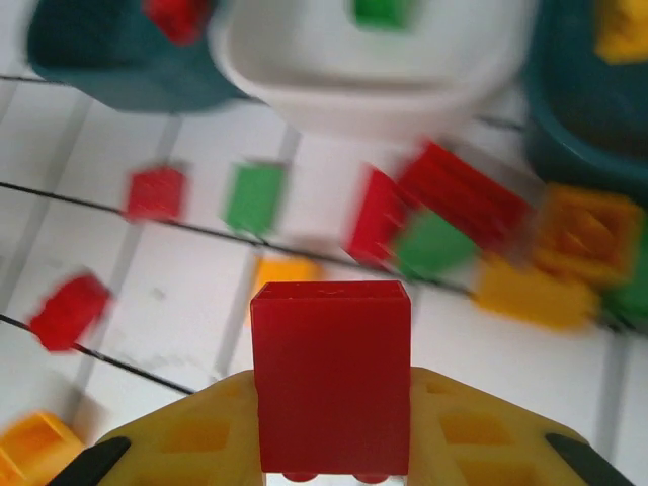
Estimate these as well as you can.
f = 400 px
Input: camera to the red lego at [331, 363] distance pls
In cm, please.
Output: 7.0 cm
Input: What's the distance from my viewpoint to pixel [95, 284]? In cm, please.
Output: 28.1 cm
Input: farther from camera: pixel [217, 264] or pixel [539, 403]?
Output: pixel [217, 264]
Input: camera to pixel [484, 254] distance pls
In cm, please.
Output: 19.2 cm
Input: In this image, is pixel [192, 152] over 61 cm away from the camera? Return a boolean.
Output: false
Input: In this picture, how far from the camera is pixel [178, 78]? In cm, please.
Output: 23.8 cm
Input: Pixel [192, 152] from the red lego at [331, 363], distance? In cm, please.
Output: 25.4 cm
Input: Pixel [236, 333] is less than 10 cm from camera, true? Return a boolean.
Output: false
